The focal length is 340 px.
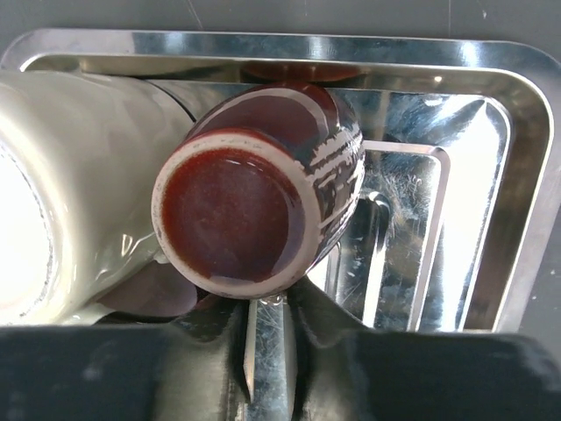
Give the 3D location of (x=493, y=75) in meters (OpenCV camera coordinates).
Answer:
(0.081, -0.052, 0.129)

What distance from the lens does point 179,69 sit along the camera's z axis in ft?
0.502

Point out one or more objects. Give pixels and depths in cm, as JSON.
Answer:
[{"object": "dark brown mug", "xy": [253, 210], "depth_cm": 7.7}, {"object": "cream mug", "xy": [80, 185], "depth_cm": 9.3}, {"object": "metal tray", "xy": [492, 176], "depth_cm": 14.6}]

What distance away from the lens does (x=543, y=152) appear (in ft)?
0.439

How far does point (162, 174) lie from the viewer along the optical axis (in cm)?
8.1

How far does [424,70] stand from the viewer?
0.132 meters

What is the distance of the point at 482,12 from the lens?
13.0 centimetres

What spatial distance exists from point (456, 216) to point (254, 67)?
4.35 inches

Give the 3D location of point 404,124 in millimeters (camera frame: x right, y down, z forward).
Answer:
(53, -38, 147)

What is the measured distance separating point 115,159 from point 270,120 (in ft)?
0.180

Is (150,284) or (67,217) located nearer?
(67,217)

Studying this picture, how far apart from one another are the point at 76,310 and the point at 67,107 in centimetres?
6.2

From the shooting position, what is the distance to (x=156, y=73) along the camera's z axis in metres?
0.157

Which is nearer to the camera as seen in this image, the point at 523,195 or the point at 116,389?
the point at 116,389

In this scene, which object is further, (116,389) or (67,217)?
(67,217)

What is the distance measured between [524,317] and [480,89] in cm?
11.1

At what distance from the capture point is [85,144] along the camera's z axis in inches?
3.83

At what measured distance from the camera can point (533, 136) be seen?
0.443 feet
